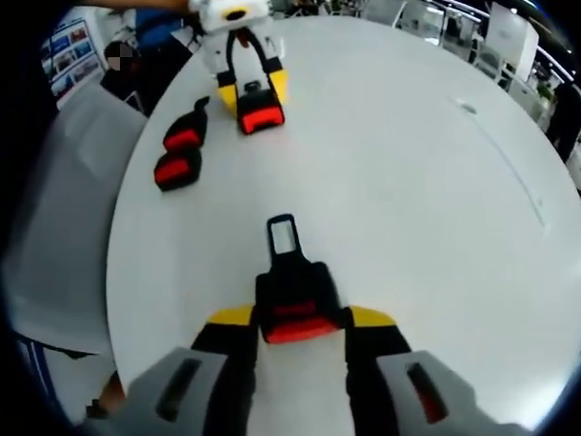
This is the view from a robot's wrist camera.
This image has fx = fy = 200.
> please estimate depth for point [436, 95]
Roughly 9.8 inches from the viewpoint.
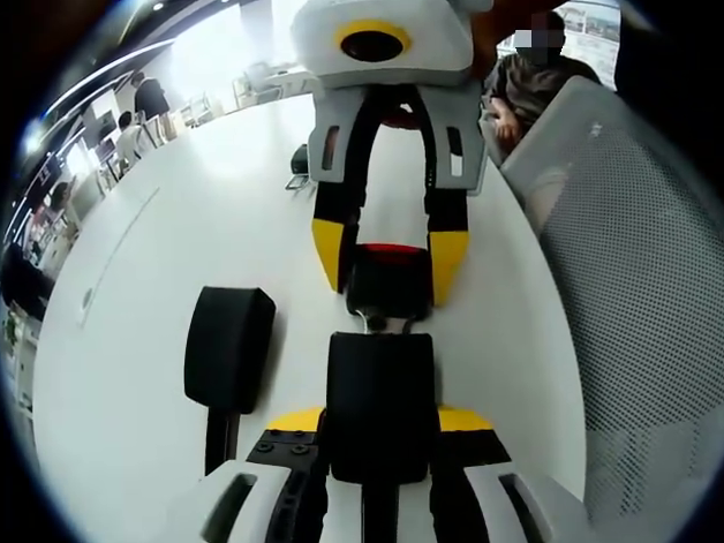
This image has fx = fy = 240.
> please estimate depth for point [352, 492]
Roughly 3.5 inches from the viewpoint.
